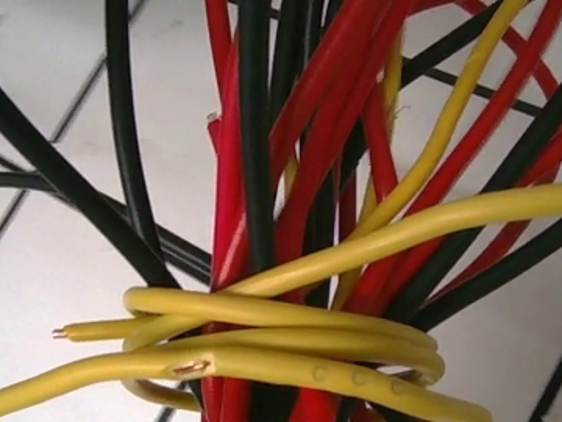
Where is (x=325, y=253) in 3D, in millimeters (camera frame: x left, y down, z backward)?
(-5, 5, -75)

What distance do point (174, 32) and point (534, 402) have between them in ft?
0.61

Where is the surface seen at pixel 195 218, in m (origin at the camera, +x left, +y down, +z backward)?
(0.031, 0.003, -0.222)

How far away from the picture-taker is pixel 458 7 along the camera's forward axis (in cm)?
22.4

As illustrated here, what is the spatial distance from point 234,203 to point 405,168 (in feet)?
0.46

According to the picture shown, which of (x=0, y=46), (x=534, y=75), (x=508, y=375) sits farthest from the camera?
(x=0, y=46)

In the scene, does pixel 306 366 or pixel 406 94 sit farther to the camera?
pixel 406 94

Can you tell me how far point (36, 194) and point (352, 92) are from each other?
187 mm

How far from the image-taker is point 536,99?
0.21 metres

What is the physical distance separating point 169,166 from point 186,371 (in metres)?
0.17

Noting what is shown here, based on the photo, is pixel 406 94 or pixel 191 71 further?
pixel 191 71

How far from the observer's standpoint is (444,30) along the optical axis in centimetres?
22.3

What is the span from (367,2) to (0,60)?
0.23 m

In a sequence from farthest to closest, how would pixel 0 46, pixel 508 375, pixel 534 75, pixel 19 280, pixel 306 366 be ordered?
pixel 0 46, pixel 19 280, pixel 534 75, pixel 508 375, pixel 306 366

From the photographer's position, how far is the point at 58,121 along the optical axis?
0.814 ft

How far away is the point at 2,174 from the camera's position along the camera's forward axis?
24.6 centimetres

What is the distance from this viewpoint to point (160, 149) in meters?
0.23

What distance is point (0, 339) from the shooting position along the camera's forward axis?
8.81 inches

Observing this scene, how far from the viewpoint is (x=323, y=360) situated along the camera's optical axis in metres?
0.07

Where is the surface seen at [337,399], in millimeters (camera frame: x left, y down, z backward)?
(-7, 22, -70)

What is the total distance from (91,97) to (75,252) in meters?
0.06

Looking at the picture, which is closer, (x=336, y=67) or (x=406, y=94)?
(x=336, y=67)

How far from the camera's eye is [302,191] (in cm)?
8.3
